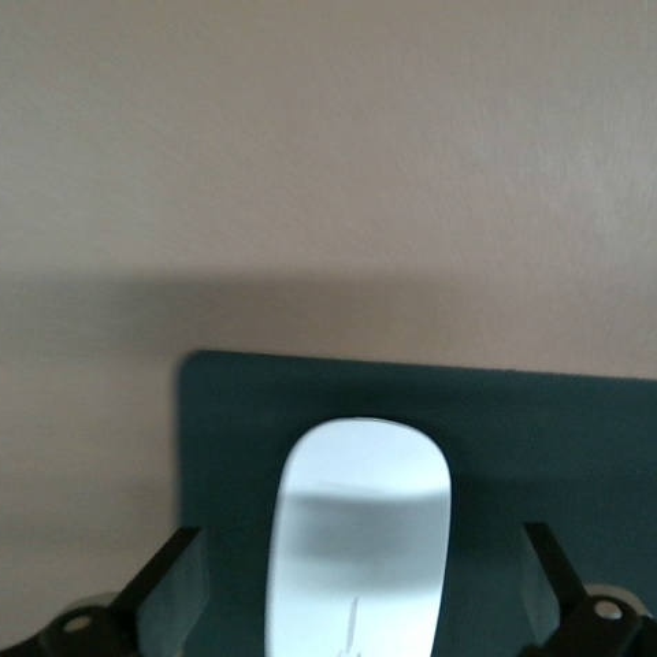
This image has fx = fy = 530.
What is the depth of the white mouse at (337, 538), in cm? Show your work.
True size ≈ 5.9 cm
Endpoints: (273, 533), (446, 548)
Size in the image = √((446 − 273)² + (548 − 533)²) = 174 px
Distance from the camera = focal length × true size / size in the image = 530 × 5.9 / 174 = 18.0 cm
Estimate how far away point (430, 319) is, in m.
0.183
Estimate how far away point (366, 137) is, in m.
0.172
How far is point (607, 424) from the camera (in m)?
0.188
